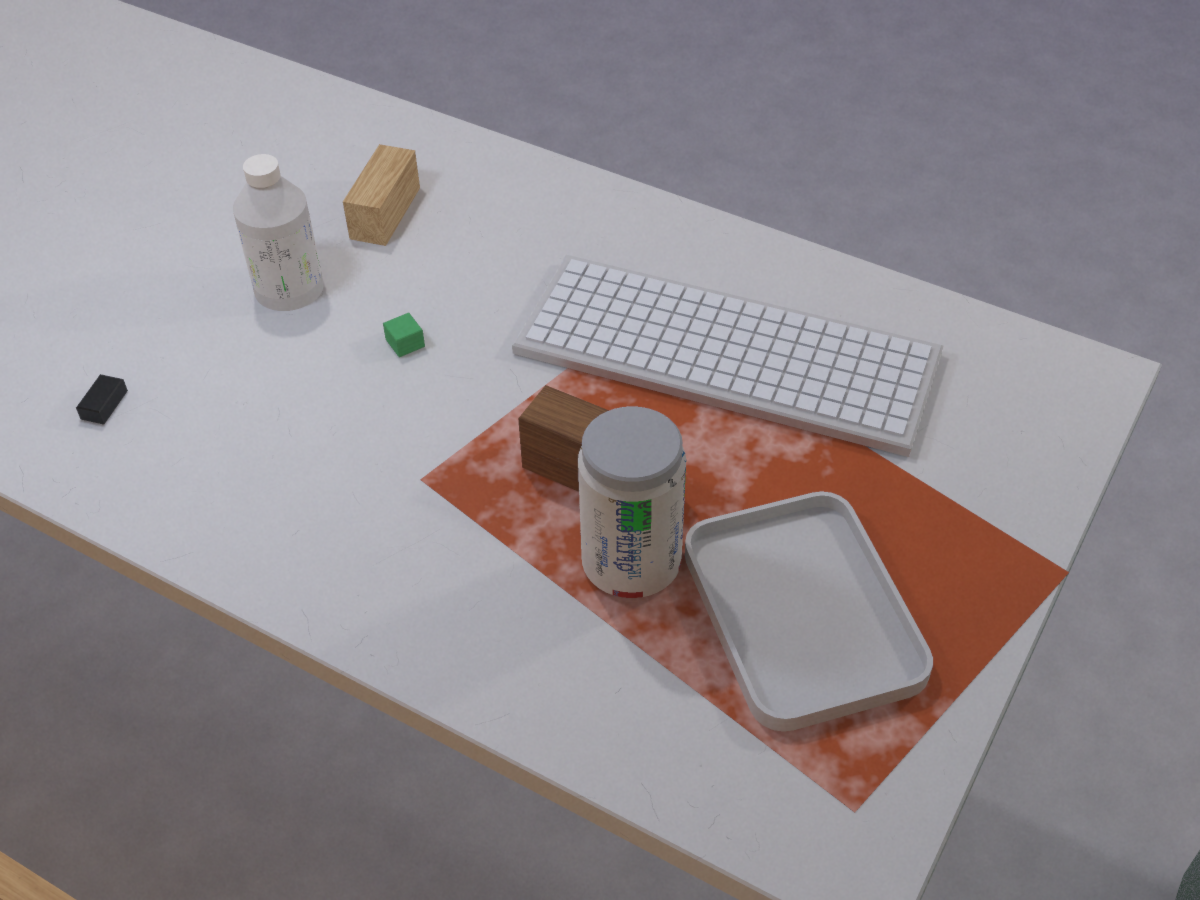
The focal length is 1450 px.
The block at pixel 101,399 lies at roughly one hundred twenty-four centimetres from the camera.
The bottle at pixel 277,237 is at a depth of one hundred twenty-seven centimetres.
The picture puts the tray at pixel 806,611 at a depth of one hundred ten centimetres.
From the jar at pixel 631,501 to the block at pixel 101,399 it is fifty-one centimetres.
